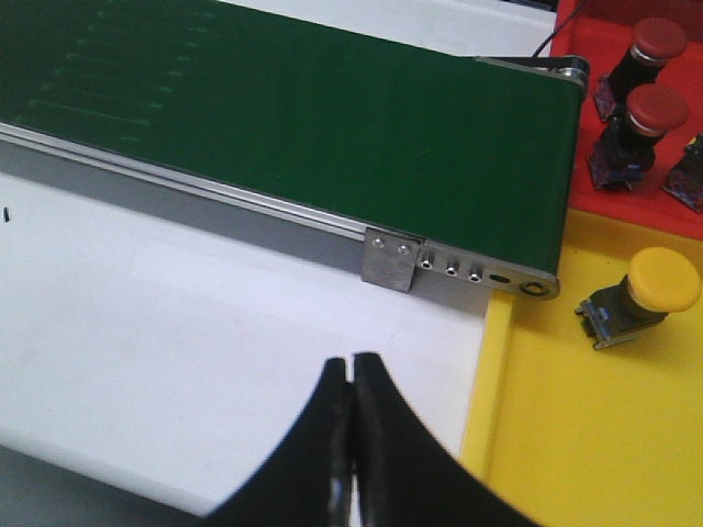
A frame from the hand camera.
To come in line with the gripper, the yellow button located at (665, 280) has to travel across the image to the left.
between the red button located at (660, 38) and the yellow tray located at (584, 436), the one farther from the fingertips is the red button.
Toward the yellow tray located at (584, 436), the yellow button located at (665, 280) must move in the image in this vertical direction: down.
